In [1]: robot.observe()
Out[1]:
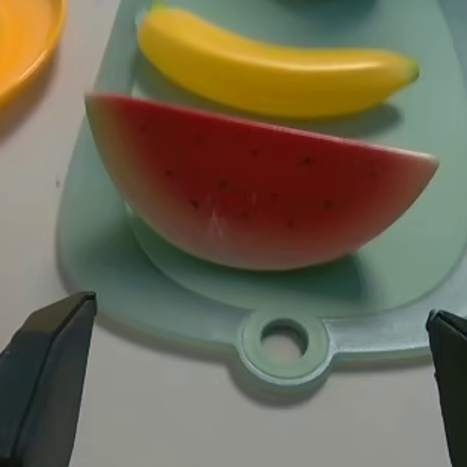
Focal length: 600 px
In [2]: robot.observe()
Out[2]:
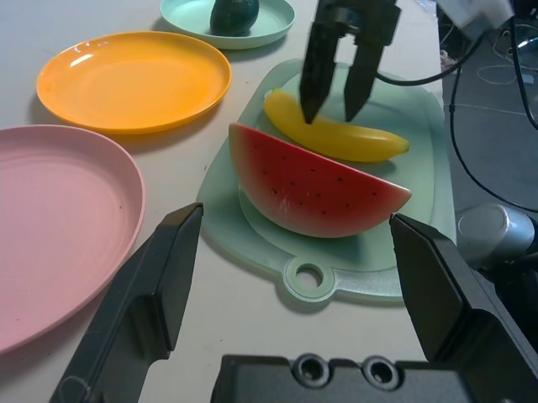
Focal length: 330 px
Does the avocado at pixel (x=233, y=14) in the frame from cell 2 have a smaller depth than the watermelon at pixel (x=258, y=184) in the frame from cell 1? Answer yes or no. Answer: No.
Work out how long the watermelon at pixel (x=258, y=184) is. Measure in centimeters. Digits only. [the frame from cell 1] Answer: 10.2
